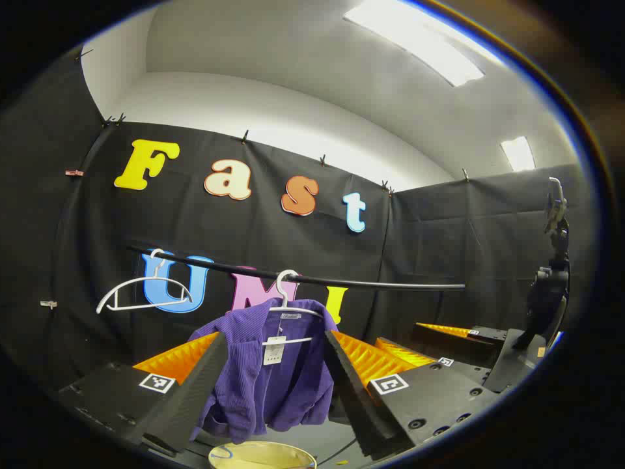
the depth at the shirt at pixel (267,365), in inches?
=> That's 15.8 inches.
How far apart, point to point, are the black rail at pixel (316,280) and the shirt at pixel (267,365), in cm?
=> The distance is about 27.0 centimeters.
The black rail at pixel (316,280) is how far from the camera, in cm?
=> 41.9 centimeters from the camera.
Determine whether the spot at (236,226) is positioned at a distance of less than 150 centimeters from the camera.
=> Yes
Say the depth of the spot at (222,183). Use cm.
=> Depth: 89.5 centimeters.
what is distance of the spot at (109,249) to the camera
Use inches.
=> About 22.8 inches from the camera.
